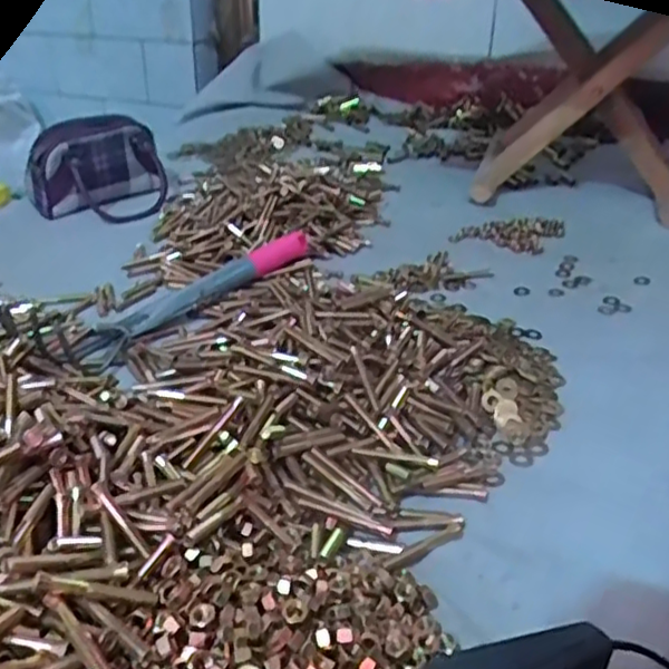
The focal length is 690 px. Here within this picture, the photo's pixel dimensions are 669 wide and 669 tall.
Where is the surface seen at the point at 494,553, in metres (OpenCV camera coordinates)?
(0.092, 0.126, 0.397)

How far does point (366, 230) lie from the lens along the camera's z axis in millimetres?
823

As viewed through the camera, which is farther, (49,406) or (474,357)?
(474,357)

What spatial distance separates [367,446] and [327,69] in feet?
2.963

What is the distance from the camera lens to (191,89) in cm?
136.2

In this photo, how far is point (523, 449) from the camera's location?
483 mm

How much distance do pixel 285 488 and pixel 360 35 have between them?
1.030 meters

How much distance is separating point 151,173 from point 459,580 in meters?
0.698

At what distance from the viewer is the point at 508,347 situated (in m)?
0.581

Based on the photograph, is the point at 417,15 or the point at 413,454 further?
the point at 417,15

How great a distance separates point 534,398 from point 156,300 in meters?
0.380

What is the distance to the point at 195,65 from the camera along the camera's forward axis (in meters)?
1.335

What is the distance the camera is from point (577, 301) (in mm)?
670

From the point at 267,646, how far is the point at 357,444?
17.3cm

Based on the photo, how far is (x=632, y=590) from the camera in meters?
0.378

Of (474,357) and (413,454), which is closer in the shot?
(413,454)

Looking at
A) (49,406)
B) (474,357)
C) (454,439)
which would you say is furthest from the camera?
(474,357)

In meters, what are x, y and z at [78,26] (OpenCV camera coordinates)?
(-0.515, -0.621, 1.393)

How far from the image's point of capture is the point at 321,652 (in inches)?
12.13

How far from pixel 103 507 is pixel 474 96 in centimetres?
96.0

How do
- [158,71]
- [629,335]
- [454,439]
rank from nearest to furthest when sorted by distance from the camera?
[454,439], [629,335], [158,71]

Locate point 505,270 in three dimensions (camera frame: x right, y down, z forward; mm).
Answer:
(182, -68, 735)

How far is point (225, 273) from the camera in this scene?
0.702m
